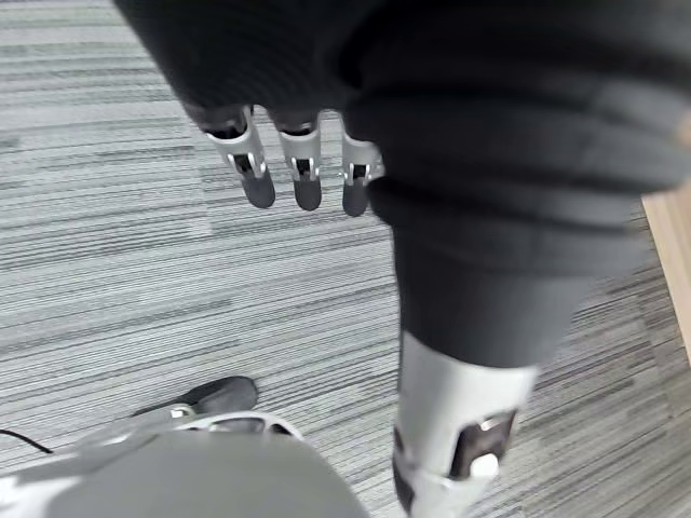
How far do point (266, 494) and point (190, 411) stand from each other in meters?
0.465

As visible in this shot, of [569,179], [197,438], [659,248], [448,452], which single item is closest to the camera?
[569,179]

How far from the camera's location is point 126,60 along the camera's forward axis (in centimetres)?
55.3

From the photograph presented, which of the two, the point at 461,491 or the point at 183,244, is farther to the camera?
the point at 183,244

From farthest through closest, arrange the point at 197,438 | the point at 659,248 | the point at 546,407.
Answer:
1. the point at 659,248
2. the point at 546,407
3. the point at 197,438

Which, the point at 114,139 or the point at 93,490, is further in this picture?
the point at 114,139

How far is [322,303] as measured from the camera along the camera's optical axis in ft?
1.948

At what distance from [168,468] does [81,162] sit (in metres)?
0.597

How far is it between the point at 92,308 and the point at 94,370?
0.093m

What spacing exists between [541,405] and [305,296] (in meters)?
0.567

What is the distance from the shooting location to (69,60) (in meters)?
0.529

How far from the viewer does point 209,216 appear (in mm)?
557

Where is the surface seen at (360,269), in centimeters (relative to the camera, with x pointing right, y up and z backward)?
(1.2, -0.3, -62.2)

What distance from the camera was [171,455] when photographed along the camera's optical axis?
114mm

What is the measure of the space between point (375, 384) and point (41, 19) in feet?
2.754

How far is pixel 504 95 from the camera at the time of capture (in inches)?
1.57

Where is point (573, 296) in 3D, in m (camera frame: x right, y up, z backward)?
(0.039, -0.005, -0.057)

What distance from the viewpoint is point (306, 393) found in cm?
56.7

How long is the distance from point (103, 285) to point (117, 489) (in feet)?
1.682

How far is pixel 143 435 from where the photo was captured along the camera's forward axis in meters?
0.126

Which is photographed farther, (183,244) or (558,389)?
(558,389)

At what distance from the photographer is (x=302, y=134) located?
0.141 m

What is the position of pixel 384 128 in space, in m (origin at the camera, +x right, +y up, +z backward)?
(0.005, 0.022, -0.052)
